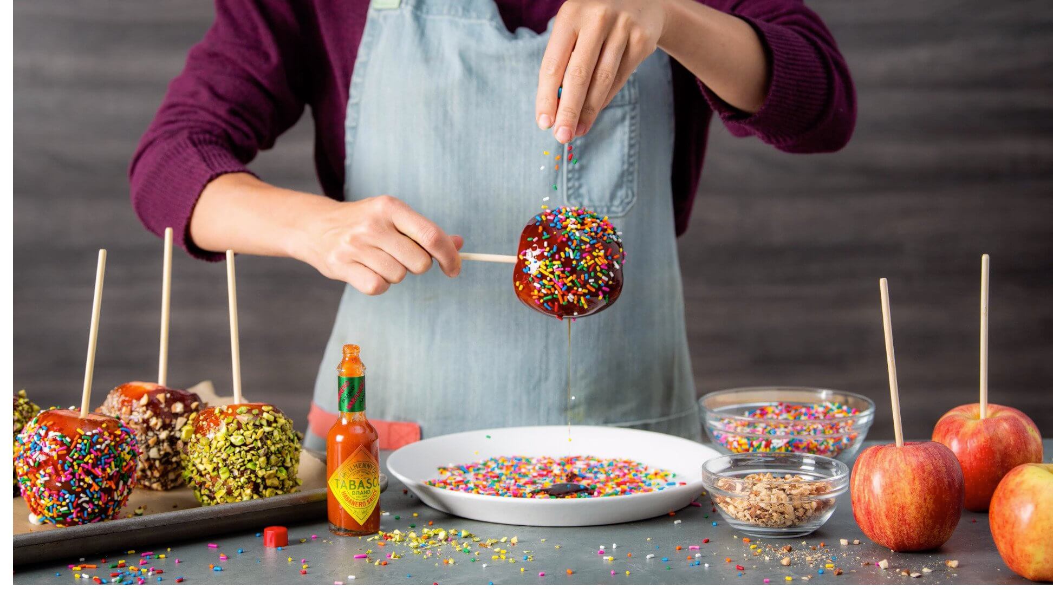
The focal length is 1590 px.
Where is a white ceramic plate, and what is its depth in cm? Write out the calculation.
Pixel: (555, 444)
Endpoints: (388, 467), (700, 473)
Span in pixels = √((700 − 388)² + (473 − 467)²) = 312 px
Actual span ≈ 25.0 cm
Depth = focal length × actual span ÷ span in pixels = 1590 × 25.0 ÷ 312 = 127.4 cm
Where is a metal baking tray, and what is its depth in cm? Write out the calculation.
Pixel: (169, 525)
Endpoints: (14, 550), (387, 484)
Span in pixels = √((387 − 14)² + (550 − 484)²) = 379 px
Actual span ≈ 26.0 cm
Depth = focal length × actual span ÷ span in pixels = 1590 × 26.0 ÷ 379 = 109.1 cm
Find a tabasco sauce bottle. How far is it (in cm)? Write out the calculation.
Pixel: (353, 456)
Endpoints: (351, 344), (355, 534)
Span in pixels = √((355 − 351)² + (534 − 344)²) = 190 px
Actual span ≈ 13.3 cm
Depth = focal length × actual span ÷ span in pixels = 1590 × 13.3 ÷ 190 = 111.3 cm
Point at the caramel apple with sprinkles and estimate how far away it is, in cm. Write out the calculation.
Pixel: (76, 454)
Endpoints: (63, 525), (105, 252)
Span in pixels = √((105 − 63)² + (525 − 252)²) = 276 px
Actual span ≈ 19.3 cm
Depth = focal length × actual span ÷ span in pixels = 1590 × 19.3 ÷ 276 = 111.2 cm
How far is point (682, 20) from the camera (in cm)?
130.5
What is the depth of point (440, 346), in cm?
147.3
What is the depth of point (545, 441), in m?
1.34
